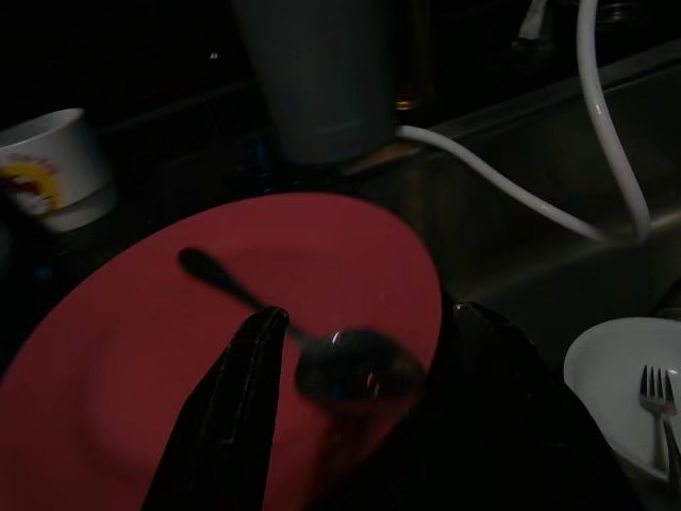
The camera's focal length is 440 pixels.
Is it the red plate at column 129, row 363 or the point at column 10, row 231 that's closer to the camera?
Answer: red plate at column 129, row 363
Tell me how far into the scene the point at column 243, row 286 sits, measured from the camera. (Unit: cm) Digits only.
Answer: 25.7
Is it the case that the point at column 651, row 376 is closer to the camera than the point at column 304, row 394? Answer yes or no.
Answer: no
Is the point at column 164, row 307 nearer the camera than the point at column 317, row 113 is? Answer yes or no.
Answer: yes
